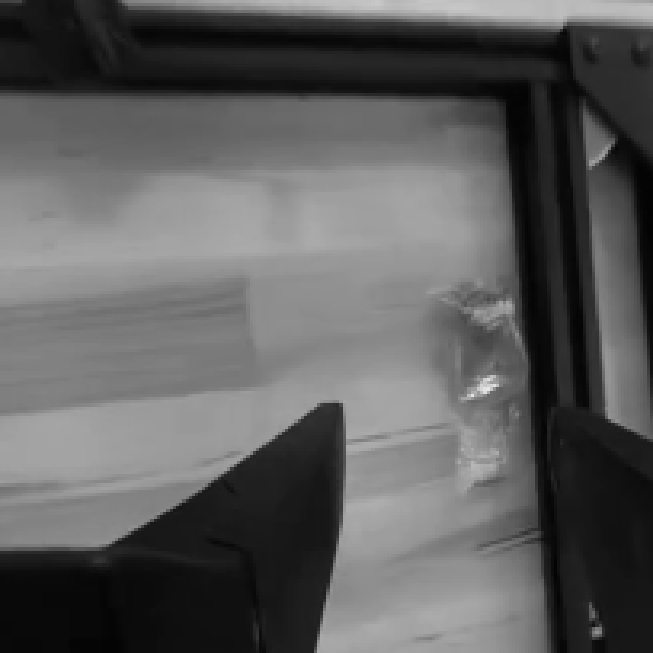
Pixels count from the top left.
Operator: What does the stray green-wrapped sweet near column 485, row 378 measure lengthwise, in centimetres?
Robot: 7 cm
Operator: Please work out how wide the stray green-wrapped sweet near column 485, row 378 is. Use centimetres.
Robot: 3 cm
